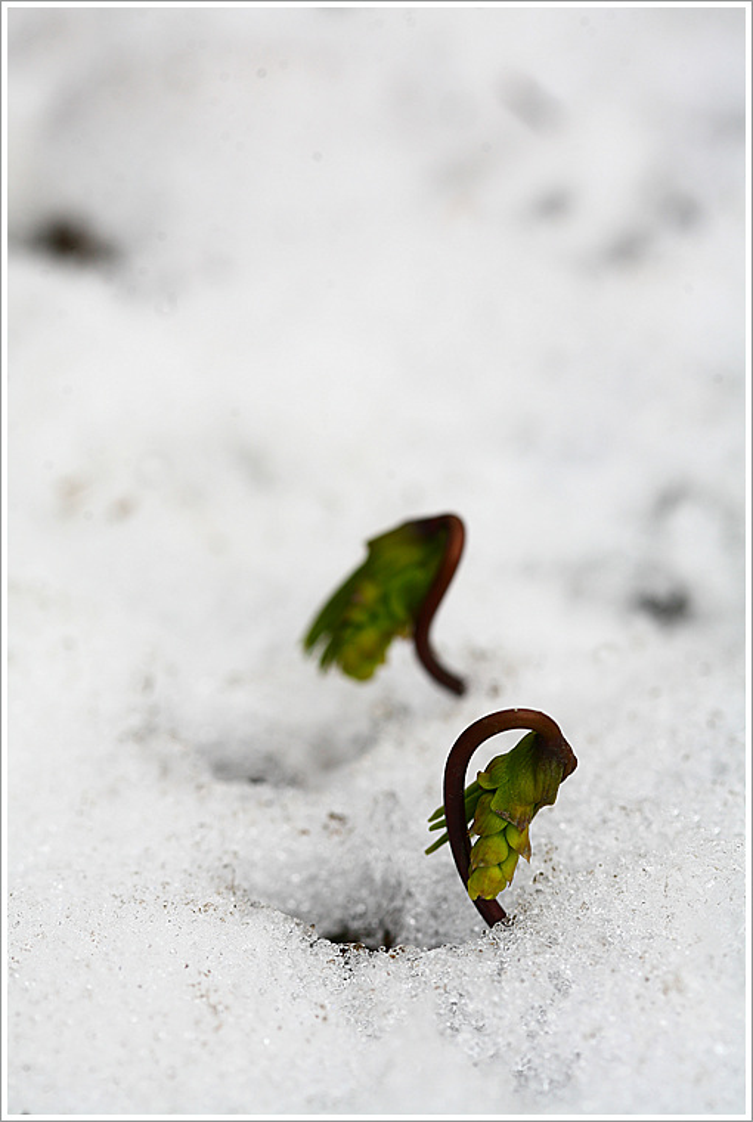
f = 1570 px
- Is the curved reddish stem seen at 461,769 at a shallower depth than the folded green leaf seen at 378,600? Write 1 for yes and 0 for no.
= 1
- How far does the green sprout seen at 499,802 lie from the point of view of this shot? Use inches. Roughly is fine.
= 12
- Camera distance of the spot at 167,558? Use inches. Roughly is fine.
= 17
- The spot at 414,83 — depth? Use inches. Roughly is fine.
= 19
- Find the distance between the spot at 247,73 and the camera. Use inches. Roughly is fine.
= 19
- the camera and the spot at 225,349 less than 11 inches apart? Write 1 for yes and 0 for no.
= 0
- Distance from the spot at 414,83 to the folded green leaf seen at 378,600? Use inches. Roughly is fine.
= 8
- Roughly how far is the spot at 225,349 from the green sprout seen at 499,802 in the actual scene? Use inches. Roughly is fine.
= 8
